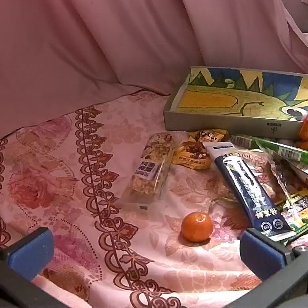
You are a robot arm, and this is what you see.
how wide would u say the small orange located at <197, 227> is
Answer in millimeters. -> ~33 mm.
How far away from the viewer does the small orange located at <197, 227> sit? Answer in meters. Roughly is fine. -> ~0.29 m.
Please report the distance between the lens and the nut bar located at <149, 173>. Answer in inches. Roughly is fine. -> ~14 in.
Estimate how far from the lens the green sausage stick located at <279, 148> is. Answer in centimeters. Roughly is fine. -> ~39 cm.
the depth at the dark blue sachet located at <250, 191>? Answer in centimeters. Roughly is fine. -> ~31 cm.
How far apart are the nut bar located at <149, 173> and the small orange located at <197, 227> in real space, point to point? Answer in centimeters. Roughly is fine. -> ~9 cm.
